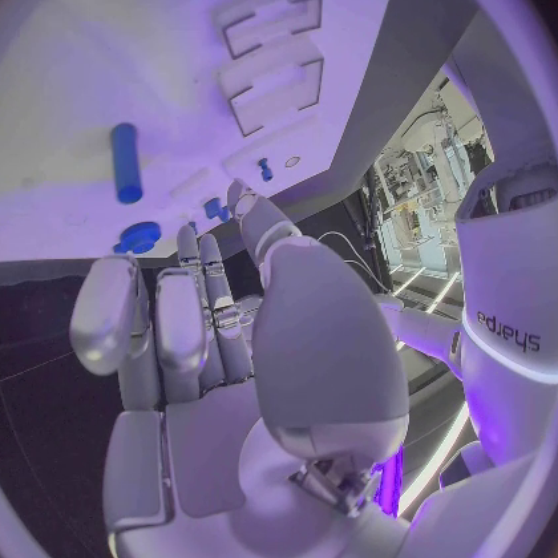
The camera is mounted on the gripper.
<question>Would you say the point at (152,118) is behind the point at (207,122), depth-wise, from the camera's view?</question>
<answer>no</answer>
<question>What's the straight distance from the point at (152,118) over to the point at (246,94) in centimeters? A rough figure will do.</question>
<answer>7 cm</answer>
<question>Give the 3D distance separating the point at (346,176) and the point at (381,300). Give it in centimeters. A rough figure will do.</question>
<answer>30 cm</answer>
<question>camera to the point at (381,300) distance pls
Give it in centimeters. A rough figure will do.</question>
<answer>48 cm</answer>
